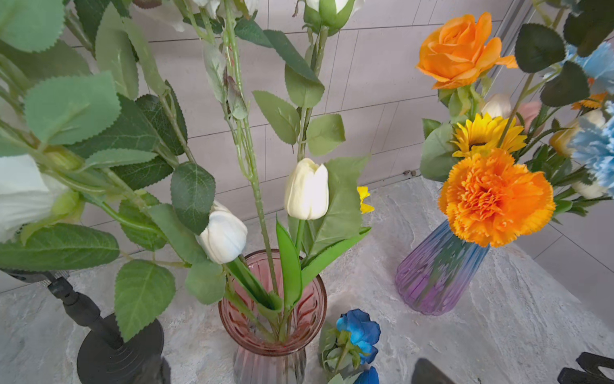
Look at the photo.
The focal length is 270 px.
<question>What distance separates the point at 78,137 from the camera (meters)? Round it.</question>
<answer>0.12 m</answer>
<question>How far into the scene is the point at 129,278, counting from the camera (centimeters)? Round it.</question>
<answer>14 cm</answer>
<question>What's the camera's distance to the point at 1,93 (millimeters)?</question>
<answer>105 mm</answer>
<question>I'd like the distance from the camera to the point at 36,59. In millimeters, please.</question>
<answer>122 mm</answer>
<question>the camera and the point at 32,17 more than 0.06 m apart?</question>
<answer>yes</answer>
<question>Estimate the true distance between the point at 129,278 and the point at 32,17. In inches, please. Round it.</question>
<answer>5 in</answer>
